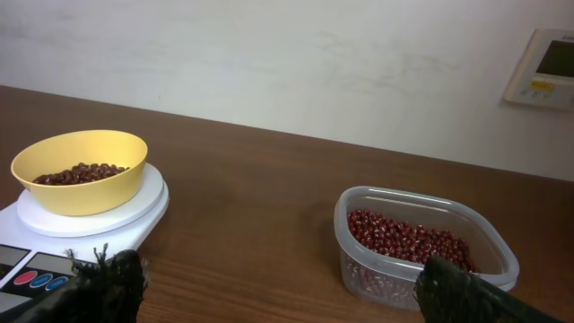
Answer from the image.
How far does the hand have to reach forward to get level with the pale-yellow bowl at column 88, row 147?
251 mm
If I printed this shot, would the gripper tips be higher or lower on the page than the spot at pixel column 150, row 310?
Higher
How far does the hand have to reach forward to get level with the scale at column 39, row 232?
151 mm
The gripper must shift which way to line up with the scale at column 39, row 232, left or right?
Left
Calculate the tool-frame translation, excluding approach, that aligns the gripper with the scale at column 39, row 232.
238 mm to the left, 108 mm down
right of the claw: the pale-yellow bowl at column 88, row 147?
No
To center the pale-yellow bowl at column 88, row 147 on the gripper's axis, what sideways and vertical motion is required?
239 mm to the left, 59 mm down
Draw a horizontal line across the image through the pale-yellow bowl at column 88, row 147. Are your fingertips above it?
No
